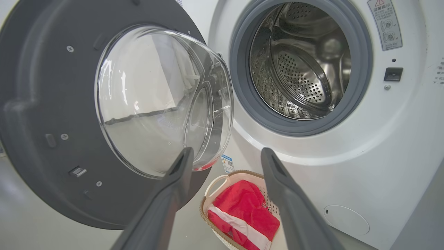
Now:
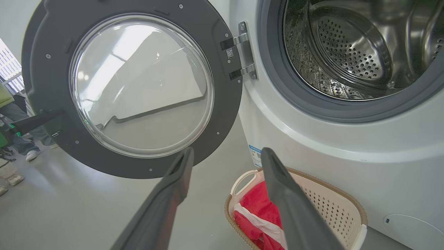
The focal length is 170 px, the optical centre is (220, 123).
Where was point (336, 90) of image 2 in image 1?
[291, 110]
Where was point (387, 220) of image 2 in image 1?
[326, 211]
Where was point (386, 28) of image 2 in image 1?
[326, 65]
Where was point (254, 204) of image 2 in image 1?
[224, 203]
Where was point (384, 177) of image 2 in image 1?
[321, 176]
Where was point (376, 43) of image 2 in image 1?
[319, 76]
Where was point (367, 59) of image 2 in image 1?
[314, 87]
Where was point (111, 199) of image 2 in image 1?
hidden
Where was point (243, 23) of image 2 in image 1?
[219, 54]
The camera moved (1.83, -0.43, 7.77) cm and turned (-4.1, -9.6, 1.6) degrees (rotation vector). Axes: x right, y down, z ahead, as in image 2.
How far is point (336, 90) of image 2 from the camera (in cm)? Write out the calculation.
Match in image 1: (291, 110)
Lens distortion: small
Without the rotation = (291, 110) rotated by (4.1, 9.6, -1.6) degrees = (328, 93)
Shift in x = 328 - 336 = -8 px, too small to triangulate
Estimated depth: about 52.6 cm
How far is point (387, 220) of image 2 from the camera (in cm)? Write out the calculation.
Match in image 1: (326, 211)
Lens distortion: too large to triangulate
Estimated depth: about 33.3 cm
